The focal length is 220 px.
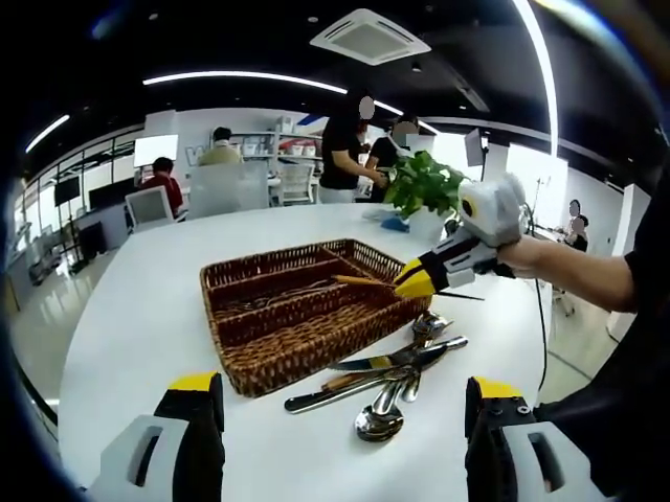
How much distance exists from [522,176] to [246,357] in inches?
209.99

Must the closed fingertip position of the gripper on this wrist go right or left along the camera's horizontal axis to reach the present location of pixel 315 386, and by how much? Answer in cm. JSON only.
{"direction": "left", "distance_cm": 3.3}

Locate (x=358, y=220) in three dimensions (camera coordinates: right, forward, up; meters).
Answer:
(0.048, 0.944, 0.217)

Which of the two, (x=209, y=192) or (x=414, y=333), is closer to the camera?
(x=414, y=333)

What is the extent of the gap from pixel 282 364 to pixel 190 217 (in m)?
1.118

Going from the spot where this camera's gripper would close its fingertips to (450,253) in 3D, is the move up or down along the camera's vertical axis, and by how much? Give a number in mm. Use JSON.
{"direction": "up", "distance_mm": 71}

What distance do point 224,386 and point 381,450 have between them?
18.1 cm

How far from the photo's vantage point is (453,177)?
0.628 m

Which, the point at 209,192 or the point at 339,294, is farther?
the point at 209,192

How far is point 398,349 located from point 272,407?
17.9cm

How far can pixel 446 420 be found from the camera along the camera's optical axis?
184mm

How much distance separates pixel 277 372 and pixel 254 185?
113.2cm

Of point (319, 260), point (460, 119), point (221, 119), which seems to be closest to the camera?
point (319, 260)

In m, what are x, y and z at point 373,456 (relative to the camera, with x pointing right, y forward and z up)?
(0.024, 0.152, -0.175)

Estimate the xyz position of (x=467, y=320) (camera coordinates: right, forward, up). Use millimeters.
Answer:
(220, 356, -92)

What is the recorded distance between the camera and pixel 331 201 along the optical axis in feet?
4.462

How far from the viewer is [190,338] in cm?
24.8

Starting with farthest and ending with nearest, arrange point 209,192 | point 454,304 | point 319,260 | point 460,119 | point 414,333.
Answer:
point 460,119
point 209,192
point 319,260
point 454,304
point 414,333

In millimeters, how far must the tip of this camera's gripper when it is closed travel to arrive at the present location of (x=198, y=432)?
91

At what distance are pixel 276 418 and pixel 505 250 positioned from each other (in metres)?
0.312

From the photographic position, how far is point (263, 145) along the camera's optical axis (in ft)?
12.231

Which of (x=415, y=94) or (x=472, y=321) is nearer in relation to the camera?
(x=472, y=321)

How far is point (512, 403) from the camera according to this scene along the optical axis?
61 millimetres

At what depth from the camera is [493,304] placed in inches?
16.06

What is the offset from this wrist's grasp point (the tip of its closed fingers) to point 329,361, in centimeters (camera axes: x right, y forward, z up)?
(-1.9, 12.1, -5.7)

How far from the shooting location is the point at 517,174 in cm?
335.8

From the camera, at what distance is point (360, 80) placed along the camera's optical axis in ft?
9.202
